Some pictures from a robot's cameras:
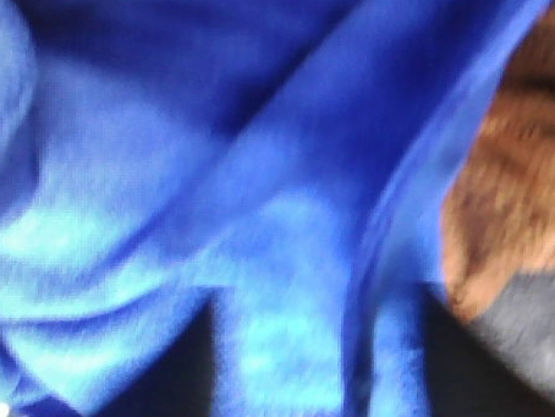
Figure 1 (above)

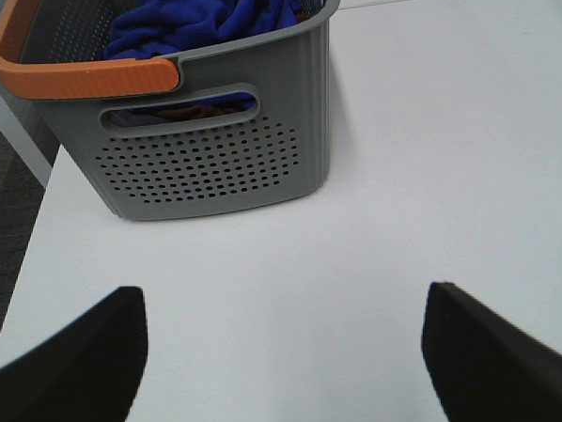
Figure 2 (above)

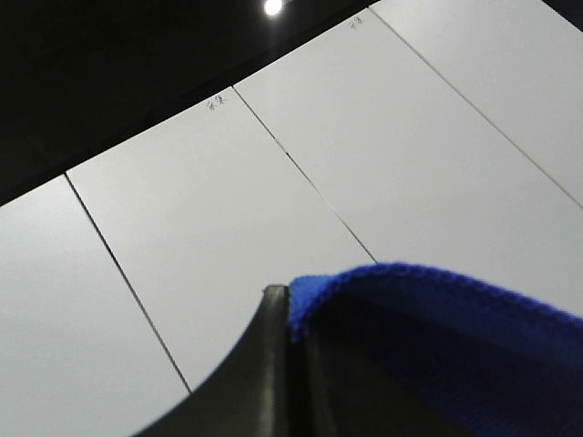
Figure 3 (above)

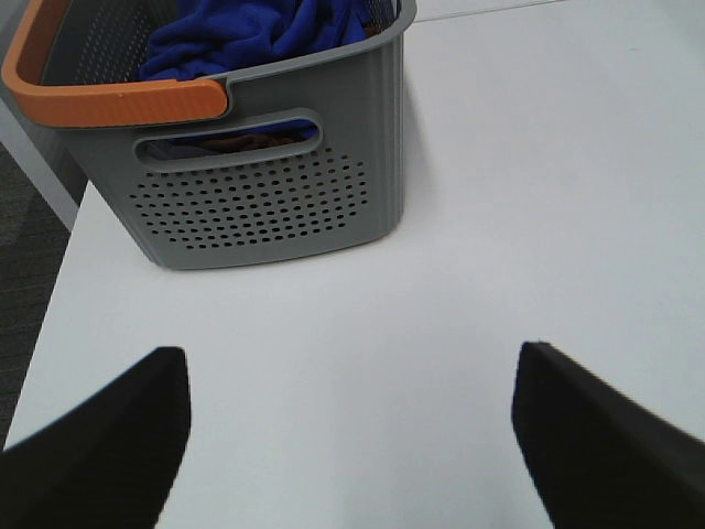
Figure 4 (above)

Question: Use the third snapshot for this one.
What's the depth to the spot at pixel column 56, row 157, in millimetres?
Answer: 2317 millimeters

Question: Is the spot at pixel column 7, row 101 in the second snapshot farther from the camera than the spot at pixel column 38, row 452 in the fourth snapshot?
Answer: Yes

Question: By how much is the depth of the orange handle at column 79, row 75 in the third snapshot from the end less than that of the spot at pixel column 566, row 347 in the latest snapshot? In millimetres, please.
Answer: 77 millimeters

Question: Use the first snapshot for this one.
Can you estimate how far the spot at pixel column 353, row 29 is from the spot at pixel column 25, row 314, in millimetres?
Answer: 107 millimeters

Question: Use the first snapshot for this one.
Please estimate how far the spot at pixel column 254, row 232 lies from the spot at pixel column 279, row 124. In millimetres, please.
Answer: 27 millimeters

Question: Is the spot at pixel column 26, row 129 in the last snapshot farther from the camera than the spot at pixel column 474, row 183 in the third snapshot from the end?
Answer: Yes

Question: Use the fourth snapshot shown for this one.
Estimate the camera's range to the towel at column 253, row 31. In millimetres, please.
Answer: 515 millimeters

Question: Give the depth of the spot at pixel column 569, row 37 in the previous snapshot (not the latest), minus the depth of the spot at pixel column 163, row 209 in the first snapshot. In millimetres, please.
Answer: 917 millimeters

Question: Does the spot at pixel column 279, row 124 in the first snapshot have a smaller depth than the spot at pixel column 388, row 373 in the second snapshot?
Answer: Yes

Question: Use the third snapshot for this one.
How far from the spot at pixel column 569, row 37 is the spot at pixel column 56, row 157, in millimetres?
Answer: 2242 millimeters

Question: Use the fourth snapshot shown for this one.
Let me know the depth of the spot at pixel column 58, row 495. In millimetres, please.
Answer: 68 millimeters

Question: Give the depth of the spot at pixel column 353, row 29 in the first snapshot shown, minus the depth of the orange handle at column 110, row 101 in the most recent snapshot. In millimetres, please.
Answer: -195 millimeters

